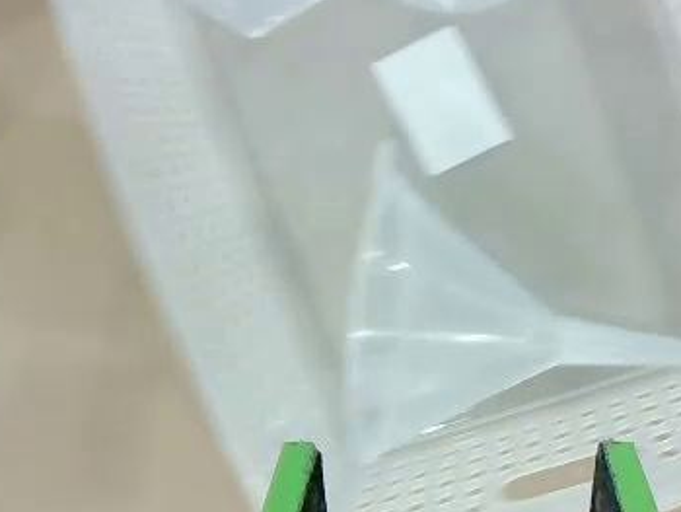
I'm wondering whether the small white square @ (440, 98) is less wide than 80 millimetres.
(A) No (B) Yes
B
